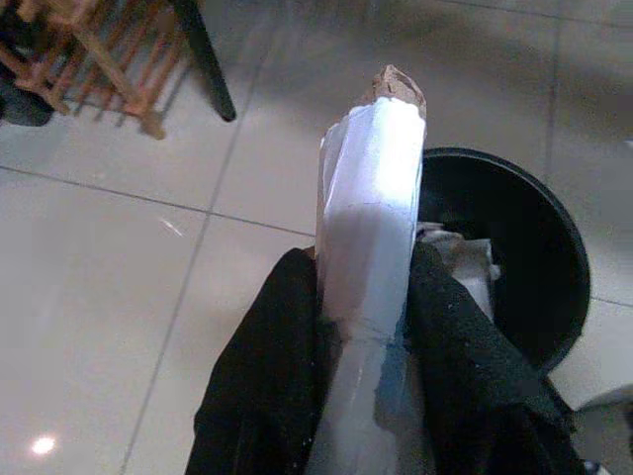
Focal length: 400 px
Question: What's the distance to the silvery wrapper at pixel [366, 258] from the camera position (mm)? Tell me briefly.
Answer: Its depth is about 71mm.

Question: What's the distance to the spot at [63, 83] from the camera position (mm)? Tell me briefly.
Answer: Its depth is about 663mm.

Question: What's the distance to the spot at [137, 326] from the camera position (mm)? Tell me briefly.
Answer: Its depth is about 625mm.

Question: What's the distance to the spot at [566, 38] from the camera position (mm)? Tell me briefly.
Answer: Its depth is about 804mm.

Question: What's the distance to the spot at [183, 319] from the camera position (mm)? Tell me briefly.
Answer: Its depth is about 628mm.

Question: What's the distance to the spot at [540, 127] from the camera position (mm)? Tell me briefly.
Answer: Its depth is about 725mm.

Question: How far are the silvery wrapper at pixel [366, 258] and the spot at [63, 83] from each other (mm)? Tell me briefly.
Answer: Around 785mm, point to point.

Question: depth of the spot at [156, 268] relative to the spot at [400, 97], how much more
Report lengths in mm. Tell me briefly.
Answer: by 566mm

